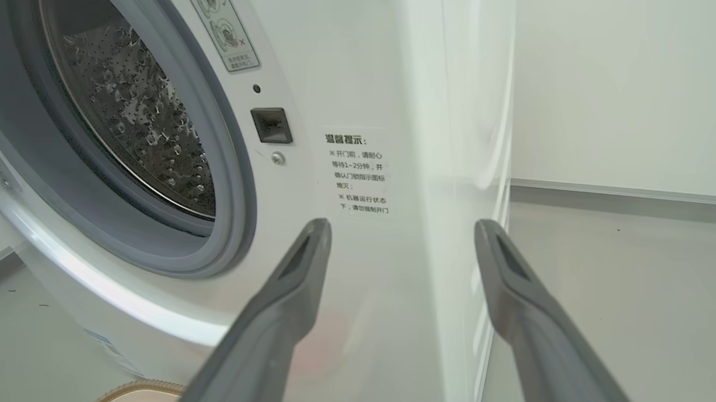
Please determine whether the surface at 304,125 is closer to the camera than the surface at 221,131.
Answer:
yes
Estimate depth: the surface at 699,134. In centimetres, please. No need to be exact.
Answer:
Looks like 62 cm.
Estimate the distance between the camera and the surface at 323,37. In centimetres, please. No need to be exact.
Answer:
Looks like 16 cm.
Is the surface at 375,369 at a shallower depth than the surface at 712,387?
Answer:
yes
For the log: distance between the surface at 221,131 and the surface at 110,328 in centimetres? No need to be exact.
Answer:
It comes to 43 cm.
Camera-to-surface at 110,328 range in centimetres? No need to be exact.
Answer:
The camera is 51 cm from the surface at 110,328.
